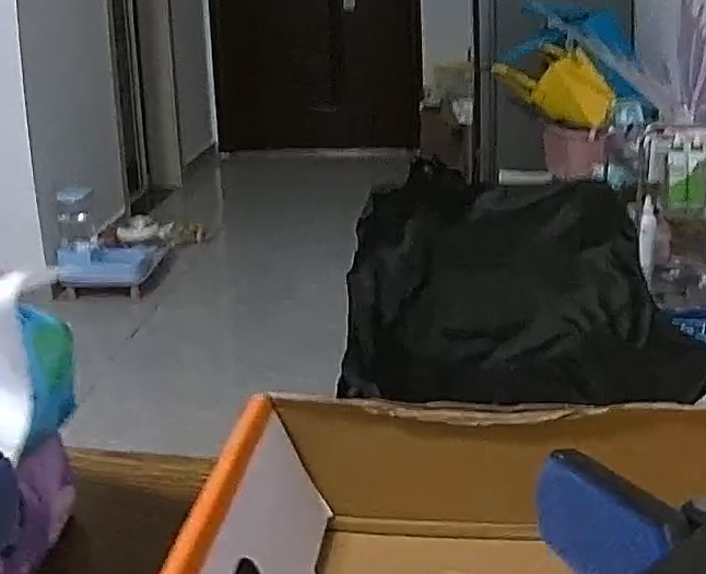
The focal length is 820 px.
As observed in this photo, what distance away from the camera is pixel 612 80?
2252 mm

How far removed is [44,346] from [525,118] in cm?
255.0

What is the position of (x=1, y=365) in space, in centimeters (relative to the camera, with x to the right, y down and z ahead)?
(-12.6, 2.9, 27.6)

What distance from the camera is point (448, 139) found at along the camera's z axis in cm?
385.7

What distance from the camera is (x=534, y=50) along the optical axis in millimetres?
2464

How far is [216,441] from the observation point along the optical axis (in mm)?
1815

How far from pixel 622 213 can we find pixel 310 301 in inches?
54.56

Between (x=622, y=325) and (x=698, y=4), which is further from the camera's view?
(x=698, y=4)

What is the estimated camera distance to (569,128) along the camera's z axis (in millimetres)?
2364

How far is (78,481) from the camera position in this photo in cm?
40.5

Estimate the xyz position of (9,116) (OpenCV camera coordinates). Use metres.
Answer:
(-1.091, -0.542, 2.405)

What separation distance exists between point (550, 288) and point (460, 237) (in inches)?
6.87

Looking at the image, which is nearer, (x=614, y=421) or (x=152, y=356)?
(x=614, y=421)

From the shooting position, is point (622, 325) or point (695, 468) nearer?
point (695, 468)

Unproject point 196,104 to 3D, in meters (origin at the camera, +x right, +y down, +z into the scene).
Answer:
(-0.829, -0.973, 4.230)

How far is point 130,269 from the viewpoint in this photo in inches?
102.89

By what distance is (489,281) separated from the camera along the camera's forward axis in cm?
136.4

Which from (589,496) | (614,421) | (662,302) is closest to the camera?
(589,496)

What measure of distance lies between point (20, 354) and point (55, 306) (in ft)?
8.00

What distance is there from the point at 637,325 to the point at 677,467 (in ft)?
3.22

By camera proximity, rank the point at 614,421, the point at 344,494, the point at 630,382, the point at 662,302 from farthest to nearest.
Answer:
the point at 662,302 → the point at 630,382 → the point at 344,494 → the point at 614,421

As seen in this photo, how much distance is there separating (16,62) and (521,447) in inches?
95.18

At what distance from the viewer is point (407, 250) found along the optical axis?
1.34 m
